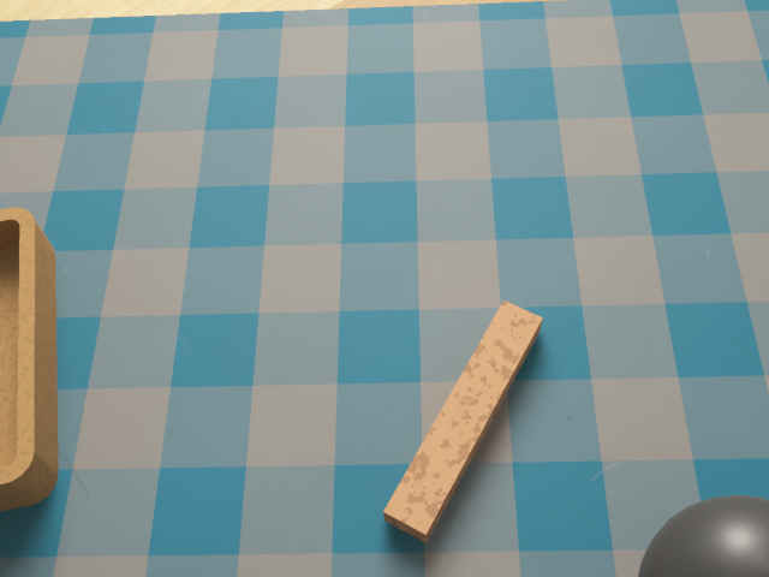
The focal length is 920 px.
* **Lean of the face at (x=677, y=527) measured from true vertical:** 25 deg
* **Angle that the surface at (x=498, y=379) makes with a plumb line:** 90 deg
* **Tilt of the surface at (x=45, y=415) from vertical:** 0 deg
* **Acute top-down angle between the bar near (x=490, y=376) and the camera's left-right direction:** 61 deg
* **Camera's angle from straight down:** 31 deg
